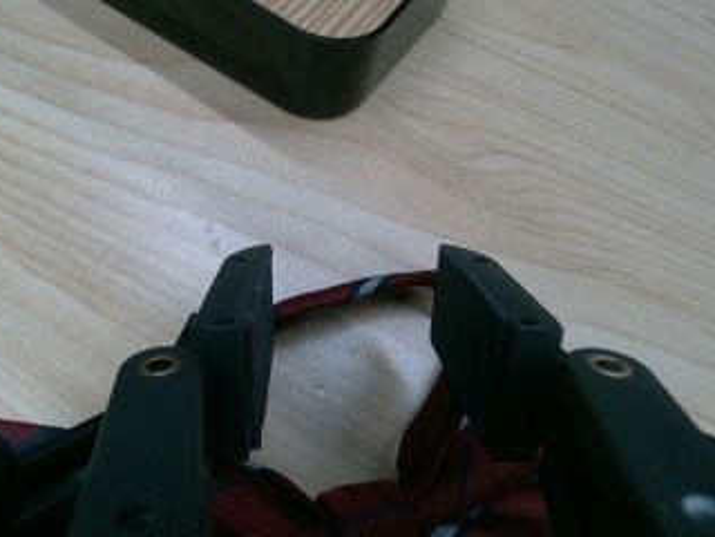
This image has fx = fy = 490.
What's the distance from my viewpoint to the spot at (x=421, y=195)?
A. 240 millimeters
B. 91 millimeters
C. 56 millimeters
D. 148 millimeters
D. 148 millimeters
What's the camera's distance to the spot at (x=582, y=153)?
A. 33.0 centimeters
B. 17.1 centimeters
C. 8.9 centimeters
B. 17.1 centimeters
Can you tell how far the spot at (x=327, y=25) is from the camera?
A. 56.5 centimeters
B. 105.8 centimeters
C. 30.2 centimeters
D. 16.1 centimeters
D. 16.1 centimeters
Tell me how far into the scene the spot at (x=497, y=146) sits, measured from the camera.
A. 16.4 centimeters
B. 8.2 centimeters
A. 16.4 centimeters
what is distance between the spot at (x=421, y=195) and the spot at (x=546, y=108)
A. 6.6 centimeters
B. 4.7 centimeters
A. 6.6 centimeters
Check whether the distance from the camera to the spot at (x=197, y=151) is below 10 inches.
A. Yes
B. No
A. Yes
